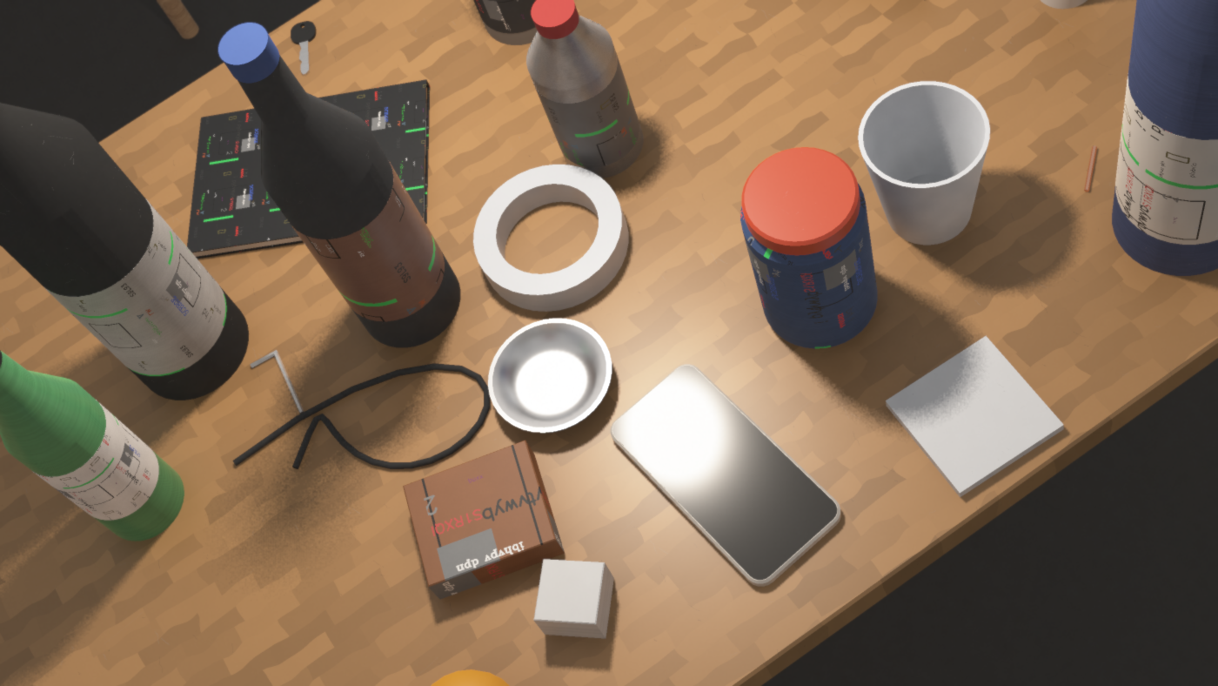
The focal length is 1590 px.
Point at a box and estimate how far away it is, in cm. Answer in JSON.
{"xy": [482, 520], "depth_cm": 103.7}
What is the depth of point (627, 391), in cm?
108.9
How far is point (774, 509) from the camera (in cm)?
101.7
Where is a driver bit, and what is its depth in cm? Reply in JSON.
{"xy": [1090, 169], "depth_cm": 109.0}
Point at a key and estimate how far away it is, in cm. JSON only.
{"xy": [304, 42], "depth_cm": 130.2}
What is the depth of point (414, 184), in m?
1.20
